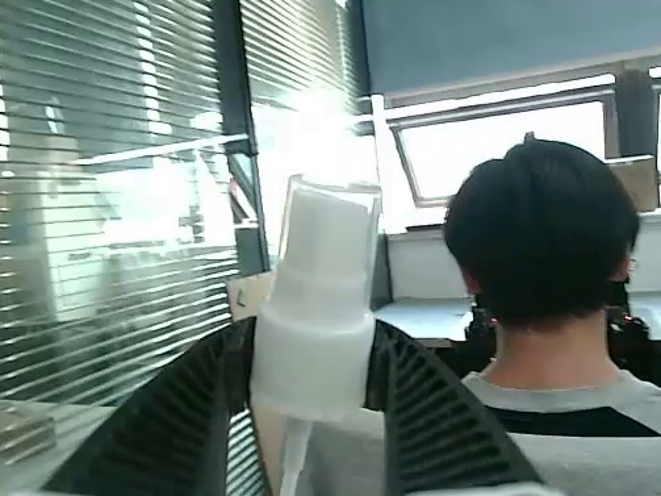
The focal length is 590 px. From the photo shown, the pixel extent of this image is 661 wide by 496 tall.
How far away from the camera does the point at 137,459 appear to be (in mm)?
88

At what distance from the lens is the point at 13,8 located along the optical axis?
82.9cm

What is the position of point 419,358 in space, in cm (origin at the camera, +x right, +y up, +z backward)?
(1.7, -2.1, -11.3)

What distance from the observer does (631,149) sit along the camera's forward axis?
2124 mm

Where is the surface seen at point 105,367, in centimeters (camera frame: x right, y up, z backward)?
(-36.3, -19.3, -96.5)

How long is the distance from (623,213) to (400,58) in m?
1.703

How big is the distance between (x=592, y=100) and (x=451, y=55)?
0.536 m

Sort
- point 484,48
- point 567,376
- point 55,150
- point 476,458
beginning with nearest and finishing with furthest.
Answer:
point 476,458 → point 567,376 → point 55,150 → point 484,48

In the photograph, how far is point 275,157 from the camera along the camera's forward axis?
57.84 inches

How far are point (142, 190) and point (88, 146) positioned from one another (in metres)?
0.133

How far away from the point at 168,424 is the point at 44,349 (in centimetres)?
87.2

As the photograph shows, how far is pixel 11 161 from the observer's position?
82.1 centimetres

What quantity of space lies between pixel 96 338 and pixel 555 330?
691 mm

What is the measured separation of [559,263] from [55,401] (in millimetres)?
725

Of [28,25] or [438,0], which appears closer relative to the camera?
[28,25]

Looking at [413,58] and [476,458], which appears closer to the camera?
[476,458]

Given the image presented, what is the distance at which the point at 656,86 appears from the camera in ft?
6.733

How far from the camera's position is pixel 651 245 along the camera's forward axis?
2090 mm

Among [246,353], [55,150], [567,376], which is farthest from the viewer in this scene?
[55,150]

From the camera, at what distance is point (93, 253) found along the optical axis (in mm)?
948

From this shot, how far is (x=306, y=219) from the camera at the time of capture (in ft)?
0.403

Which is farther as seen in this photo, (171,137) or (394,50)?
(394,50)

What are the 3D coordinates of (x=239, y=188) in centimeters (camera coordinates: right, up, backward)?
(-20.3, 13.2, -132.1)
